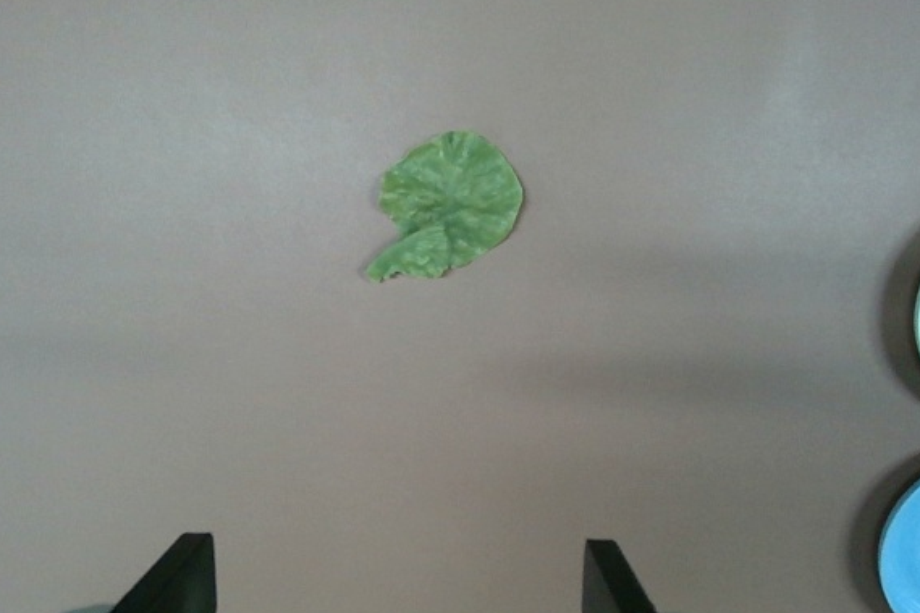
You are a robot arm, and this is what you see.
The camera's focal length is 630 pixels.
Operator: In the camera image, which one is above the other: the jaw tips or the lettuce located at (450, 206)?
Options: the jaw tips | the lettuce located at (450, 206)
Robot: the lettuce located at (450, 206)
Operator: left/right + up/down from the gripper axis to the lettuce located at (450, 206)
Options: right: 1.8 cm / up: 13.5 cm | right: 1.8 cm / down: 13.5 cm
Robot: right: 1.8 cm / up: 13.5 cm
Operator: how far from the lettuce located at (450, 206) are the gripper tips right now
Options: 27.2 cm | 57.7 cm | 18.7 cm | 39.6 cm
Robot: 39.6 cm
